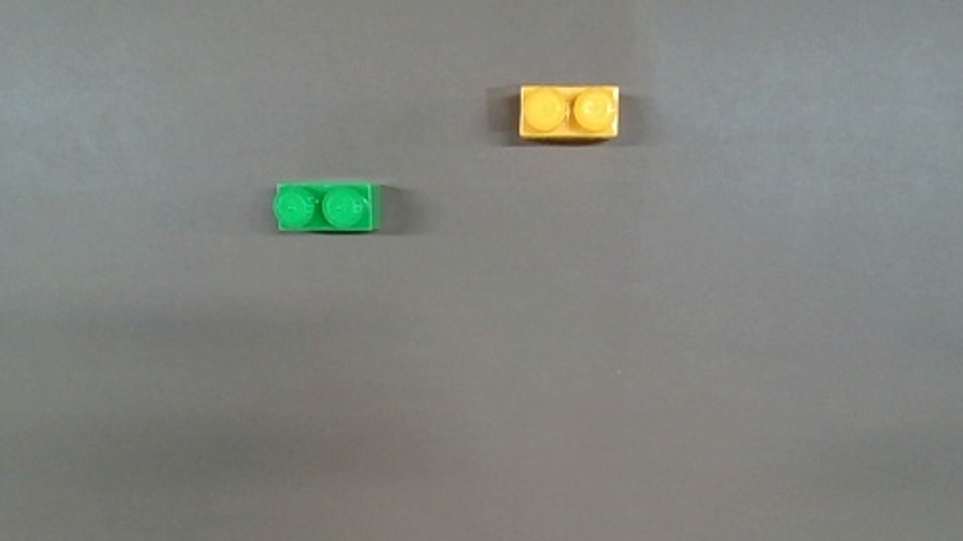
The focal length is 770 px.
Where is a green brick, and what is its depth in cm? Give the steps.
Pixel: (309, 205)
Opposite edges: (273, 206), (379, 206)
Size in pixels = 379 - 273 = 106 px
Physical size ≈ 6.7 cm
Depth = focal length · physical size / size in pixels = 770 · 6.7 / 106 = 48.7 cm
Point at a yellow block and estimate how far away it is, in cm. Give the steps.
Pixel: (556, 112)
Opposite edges: (520, 113), (617, 113)
Size in pixels = 617 - 520 = 97 px
Physical size ≈ 6.2 cm
Depth = focal length · physical size / size in pixels = 770 · 6.2 / 97 = 49.2 cm
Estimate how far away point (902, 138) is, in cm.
51.6
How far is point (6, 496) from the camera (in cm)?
59.4
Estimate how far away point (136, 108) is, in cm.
54.0
